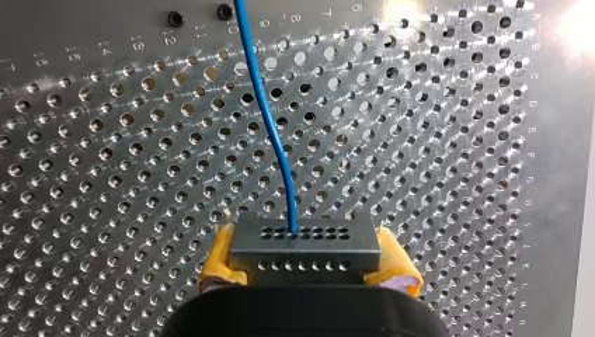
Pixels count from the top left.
What is the distance between the spot at pixel (491, 167) and the spot at pixel (93, 190), measured point to point? (Unit: centimetres) Leave out the unit. 29.1
How far is it from the spot at pixel (531, 246) over to the spot at pixel (414, 245)? (Unit: centimetres) Leave out the unit. 10.1
Pick the farther one: the spot at pixel (93, 190) or the spot at pixel (414, 245). spot at pixel (414, 245)
does the spot at pixel (491, 167) exceed 60 centimetres in distance from the camera no
Calculate the distance from the spot at pixel (89, 296) to the spot at pixel (42, 256). (Unit: centimetres) Leave out the unit. 4.5
